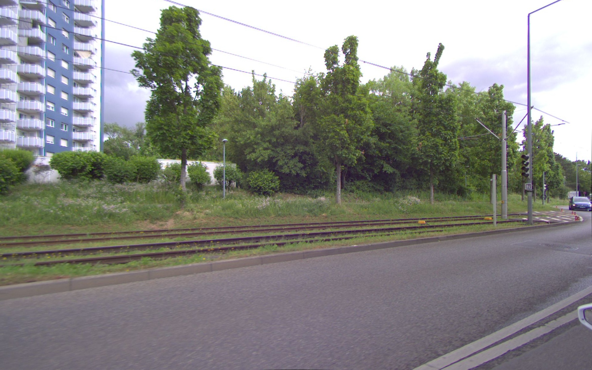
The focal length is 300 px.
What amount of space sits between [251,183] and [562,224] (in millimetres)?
17509

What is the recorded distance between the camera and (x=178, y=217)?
1421 cm

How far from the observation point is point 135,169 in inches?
744

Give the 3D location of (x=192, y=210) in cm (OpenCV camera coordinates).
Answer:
(-511, 108, 1461)

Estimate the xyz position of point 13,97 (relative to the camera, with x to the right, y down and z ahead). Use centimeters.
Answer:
(-4105, -1241, 4382)

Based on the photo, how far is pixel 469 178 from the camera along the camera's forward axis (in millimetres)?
38096

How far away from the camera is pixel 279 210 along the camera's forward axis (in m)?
16.7

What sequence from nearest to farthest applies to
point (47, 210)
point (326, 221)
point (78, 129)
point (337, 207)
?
point (47, 210), point (326, 221), point (337, 207), point (78, 129)

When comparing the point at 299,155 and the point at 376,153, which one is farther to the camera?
the point at 376,153

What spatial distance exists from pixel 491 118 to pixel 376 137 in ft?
40.6

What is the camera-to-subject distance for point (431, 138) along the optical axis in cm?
2428

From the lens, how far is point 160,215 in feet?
46.8

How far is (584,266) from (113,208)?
1509cm

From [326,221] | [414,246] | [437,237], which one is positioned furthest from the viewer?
[326,221]

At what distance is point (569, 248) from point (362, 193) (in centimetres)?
1929

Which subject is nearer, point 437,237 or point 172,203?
point 437,237

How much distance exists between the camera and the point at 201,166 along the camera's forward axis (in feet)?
65.9

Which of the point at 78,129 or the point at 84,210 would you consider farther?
the point at 78,129

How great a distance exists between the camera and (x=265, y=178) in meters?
22.0

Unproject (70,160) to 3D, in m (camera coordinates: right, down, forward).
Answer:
(-12.48, -1.42, 16.64)

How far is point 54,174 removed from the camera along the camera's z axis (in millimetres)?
18635

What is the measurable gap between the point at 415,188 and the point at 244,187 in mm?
19447

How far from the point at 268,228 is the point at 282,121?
11.6 m
